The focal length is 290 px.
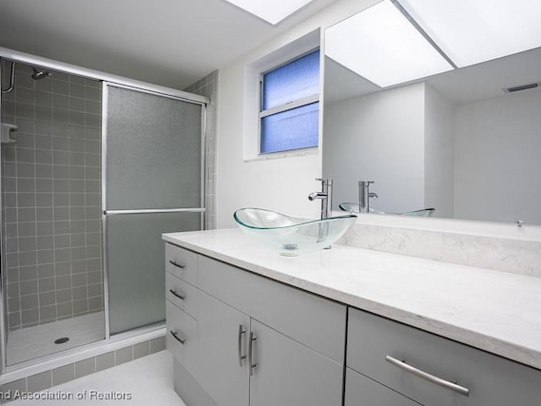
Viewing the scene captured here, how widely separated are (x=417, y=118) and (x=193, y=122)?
5.71ft

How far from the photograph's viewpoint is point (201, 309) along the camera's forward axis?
1.32 meters

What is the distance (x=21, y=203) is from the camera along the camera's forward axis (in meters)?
2.25

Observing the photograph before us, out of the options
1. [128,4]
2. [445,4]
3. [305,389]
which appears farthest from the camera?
[128,4]

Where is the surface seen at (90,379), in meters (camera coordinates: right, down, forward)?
(-1.13, 1.11, 1.76)

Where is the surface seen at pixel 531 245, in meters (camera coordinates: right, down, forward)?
(0.84, 0.14, 0.94)

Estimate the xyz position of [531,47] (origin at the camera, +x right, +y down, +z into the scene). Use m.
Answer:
(0.84, -0.51, 0.95)

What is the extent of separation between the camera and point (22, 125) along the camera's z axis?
224 centimetres

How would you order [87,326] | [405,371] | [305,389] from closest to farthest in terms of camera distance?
1. [405,371]
2. [305,389]
3. [87,326]

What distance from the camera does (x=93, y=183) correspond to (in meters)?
2.60

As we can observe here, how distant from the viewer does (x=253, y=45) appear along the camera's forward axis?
198 cm

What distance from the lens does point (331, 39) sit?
1.53 metres

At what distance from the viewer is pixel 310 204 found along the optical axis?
1.65m

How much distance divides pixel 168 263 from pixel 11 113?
188 centimetres

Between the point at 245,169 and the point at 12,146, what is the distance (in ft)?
6.12

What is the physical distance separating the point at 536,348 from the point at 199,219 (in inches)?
86.5

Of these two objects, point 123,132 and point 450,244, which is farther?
point 123,132

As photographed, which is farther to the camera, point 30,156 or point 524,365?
point 30,156

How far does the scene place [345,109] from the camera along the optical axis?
4.82 feet

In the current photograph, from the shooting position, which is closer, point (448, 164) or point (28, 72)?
point (448, 164)

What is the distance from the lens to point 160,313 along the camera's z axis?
2202 millimetres

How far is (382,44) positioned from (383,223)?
0.84 meters

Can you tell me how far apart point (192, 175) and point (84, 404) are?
1615 mm
